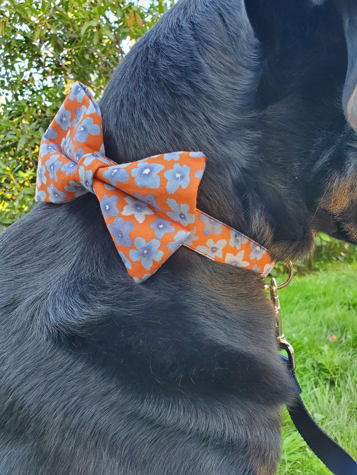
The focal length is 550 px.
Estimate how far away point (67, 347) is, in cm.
33.3
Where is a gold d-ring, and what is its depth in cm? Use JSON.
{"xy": [288, 277], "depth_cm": 43.0}
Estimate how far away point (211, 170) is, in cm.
35.4
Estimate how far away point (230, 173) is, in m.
0.356
